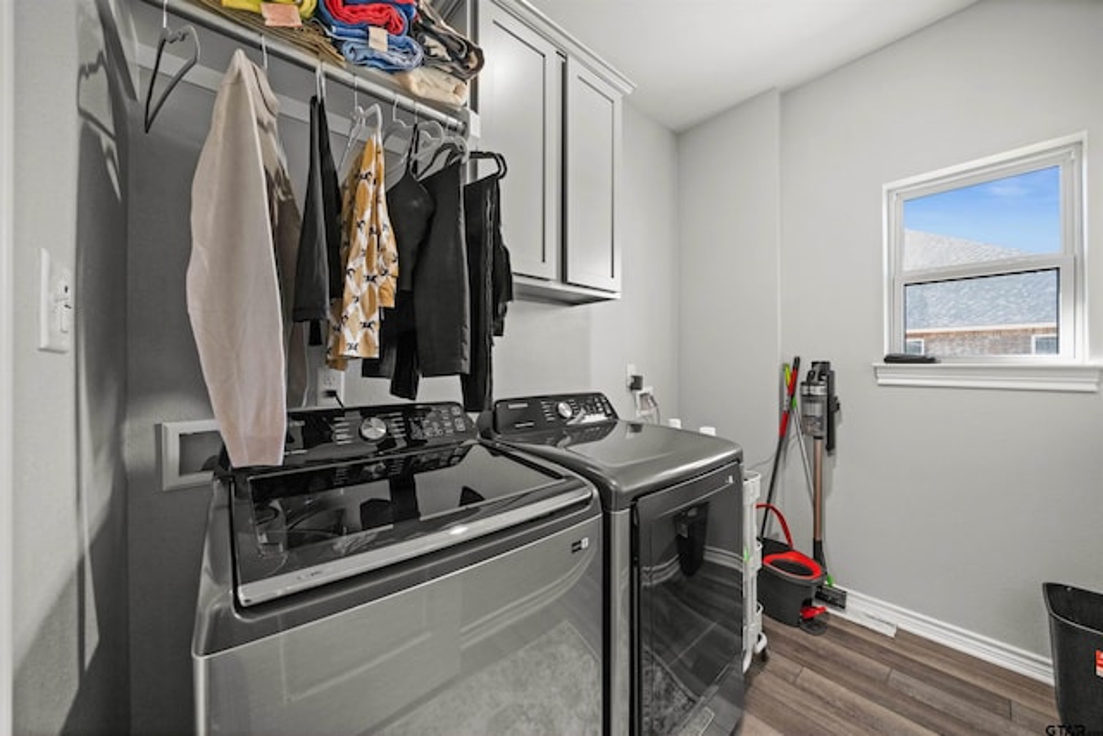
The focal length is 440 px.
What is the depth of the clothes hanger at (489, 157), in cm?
133.9
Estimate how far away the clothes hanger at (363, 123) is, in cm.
119.7
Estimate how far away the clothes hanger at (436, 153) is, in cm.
130.5
